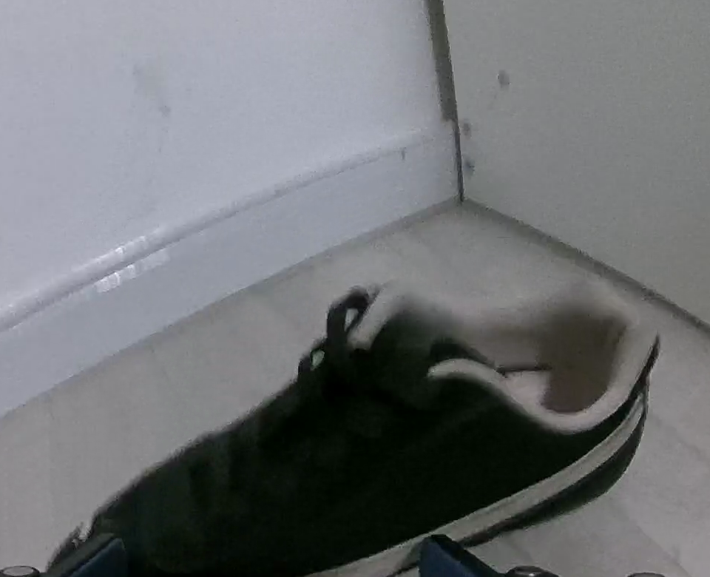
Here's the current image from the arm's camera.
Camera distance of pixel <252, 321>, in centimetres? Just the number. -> 35.3
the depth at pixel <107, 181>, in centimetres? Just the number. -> 31.2
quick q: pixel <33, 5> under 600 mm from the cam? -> Yes.
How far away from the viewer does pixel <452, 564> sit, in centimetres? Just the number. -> 10.4
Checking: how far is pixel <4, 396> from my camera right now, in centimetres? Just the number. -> 30.5
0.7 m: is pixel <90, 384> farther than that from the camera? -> No.
